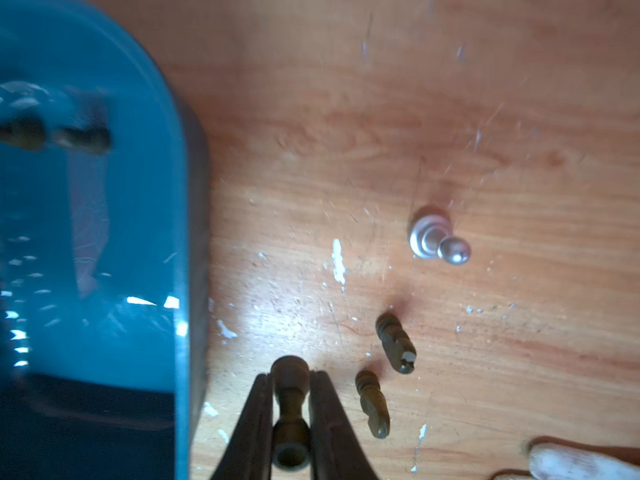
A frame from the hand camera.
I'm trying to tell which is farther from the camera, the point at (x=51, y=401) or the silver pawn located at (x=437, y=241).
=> point at (x=51, y=401)
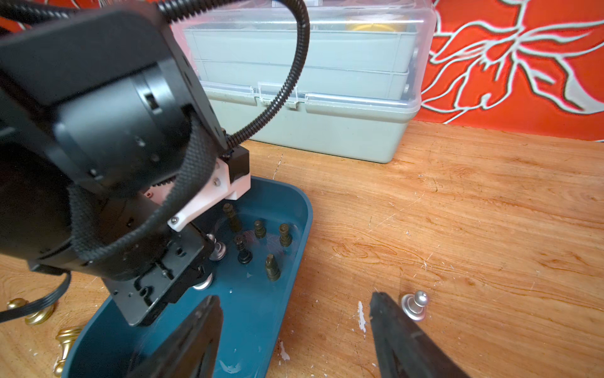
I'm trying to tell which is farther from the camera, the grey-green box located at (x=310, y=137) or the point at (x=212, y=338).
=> grey-green box located at (x=310, y=137)
